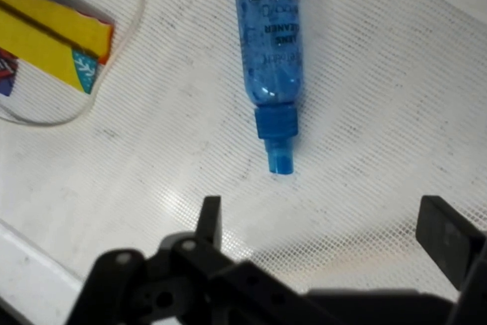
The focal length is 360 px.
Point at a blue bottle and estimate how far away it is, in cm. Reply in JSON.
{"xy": [271, 63], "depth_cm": 18.5}
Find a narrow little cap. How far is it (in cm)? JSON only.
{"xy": [279, 156], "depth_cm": 20.5}
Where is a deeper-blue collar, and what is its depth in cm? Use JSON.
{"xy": [276, 122], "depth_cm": 19.5}
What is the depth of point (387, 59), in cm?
19.2
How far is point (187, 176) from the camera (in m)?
0.235
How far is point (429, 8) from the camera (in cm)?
18.2
